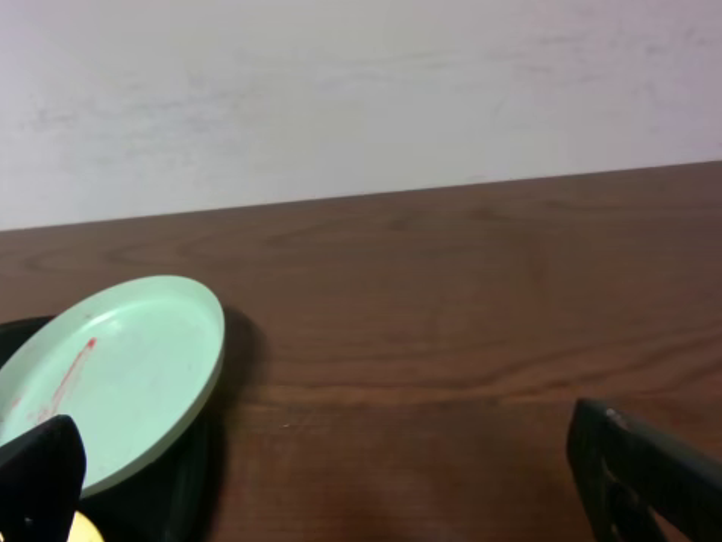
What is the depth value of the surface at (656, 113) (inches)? Around 22.3 in.
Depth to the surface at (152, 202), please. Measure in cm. Around 62.1 cm.
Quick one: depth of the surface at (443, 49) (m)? Around 0.530 m.
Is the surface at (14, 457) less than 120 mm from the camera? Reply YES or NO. YES.
